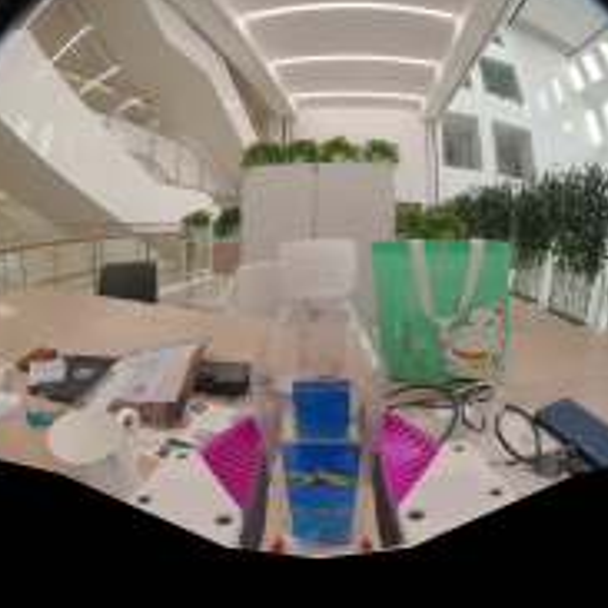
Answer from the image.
Input: How far off is the spot at pixel (x=420, y=426) from whoever took this picture?
Output: It's roughly 0.36 m from the lens.
Input: I need to know: is the green bag located at (x=450, y=307) over 0.7 m from the camera?
Output: No.
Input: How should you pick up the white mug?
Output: Gently, keeping it upright.
Input: What is the distance between the camera and the spot at pixel (x=177, y=74)?
Output: 3.57 m, roughly.
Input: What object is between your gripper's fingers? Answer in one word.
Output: Bottle
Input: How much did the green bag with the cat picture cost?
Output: I can't tell the bag's price from this photo.
